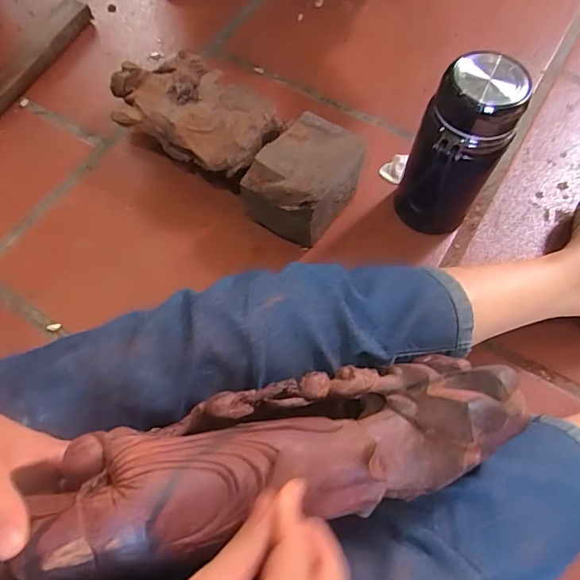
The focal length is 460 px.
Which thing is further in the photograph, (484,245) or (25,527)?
(484,245)

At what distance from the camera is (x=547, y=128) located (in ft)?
2.254

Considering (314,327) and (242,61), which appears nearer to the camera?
(314,327)

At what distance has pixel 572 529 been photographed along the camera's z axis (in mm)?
374

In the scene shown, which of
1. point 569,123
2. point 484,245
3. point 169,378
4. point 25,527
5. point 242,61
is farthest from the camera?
point 242,61

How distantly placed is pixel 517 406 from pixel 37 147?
71.6 cm

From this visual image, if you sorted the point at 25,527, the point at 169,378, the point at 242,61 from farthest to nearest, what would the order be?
the point at 242,61 → the point at 169,378 → the point at 25,527

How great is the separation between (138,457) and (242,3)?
2.816ft

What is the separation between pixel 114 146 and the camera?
683 millimetres

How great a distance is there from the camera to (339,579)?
24.6cm

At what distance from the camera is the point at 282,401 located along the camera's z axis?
0.356 m

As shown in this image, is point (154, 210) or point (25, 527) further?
point (154, 210)

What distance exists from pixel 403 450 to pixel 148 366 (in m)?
0.194

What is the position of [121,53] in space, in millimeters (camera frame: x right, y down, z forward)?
(-283, -399, 769)

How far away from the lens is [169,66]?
644 mm

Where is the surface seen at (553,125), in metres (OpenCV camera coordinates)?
(0.397, -0.249, 0.688)

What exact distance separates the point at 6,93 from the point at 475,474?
0.804 metres

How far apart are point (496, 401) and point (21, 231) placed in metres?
0.614

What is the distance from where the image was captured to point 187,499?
0.256m

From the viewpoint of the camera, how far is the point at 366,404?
378 millimetres

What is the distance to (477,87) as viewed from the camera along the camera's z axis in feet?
1.480

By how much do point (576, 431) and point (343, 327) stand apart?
244 mm

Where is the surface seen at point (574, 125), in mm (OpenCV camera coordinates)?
(430, -248, 688)
